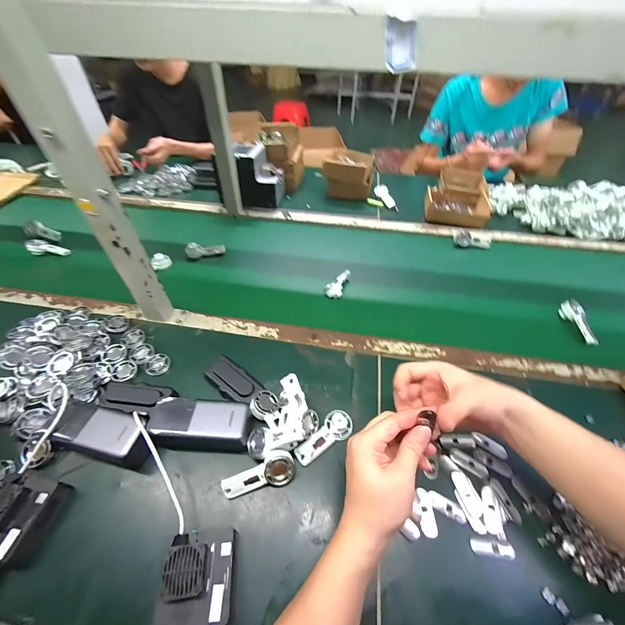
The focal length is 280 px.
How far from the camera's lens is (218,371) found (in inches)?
18.24

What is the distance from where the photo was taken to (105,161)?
0.946 meters

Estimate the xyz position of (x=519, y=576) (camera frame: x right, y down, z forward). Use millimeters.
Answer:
(236, 302, 324)

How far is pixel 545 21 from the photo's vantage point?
23.0 cm

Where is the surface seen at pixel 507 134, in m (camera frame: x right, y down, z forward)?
(0.739, -0.673, 1.071)

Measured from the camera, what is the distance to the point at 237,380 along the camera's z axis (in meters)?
0.454

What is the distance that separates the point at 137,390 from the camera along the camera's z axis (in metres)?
0.445

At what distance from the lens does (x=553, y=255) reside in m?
0.781

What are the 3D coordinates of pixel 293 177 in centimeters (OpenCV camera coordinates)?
(-6.2, -44.7, 94.1)

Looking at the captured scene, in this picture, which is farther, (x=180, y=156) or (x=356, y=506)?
(x=180, y=156)

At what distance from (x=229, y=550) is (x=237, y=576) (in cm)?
4.1

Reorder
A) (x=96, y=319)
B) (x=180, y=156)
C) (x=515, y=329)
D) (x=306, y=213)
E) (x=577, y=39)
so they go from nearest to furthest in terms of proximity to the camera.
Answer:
(x=577, y=39) < (x=96, y=319) < (x=515, y=329) < (x=306, y=213) < (x=180, y=156)

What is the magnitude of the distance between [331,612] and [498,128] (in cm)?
143.2

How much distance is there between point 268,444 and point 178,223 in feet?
2.296

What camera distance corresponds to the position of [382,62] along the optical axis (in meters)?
0.265

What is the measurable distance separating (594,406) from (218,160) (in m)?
0.950

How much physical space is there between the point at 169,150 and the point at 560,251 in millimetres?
1281

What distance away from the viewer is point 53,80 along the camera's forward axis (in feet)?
1.006

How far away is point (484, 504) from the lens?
36.9 centimetres

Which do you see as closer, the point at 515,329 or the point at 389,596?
the point at 389,596

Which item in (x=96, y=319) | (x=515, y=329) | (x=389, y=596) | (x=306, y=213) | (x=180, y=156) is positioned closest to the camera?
(x=389, y=596)

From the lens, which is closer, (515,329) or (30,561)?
(30,561)

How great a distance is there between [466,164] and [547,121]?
0.383m
